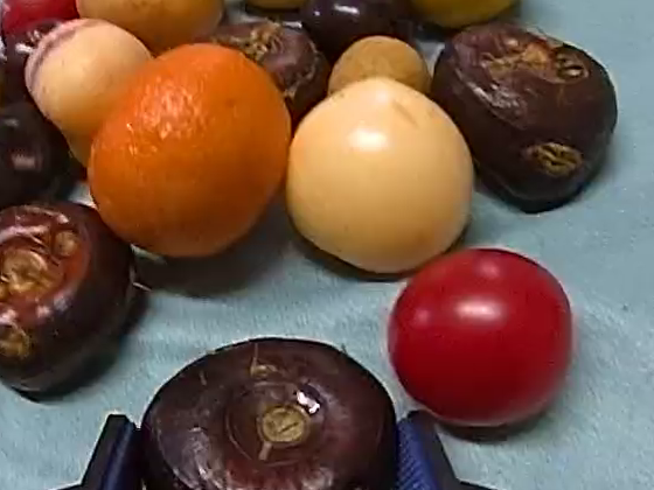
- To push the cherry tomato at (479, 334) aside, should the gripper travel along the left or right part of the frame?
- right
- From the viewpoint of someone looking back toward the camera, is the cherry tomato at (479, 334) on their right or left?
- left
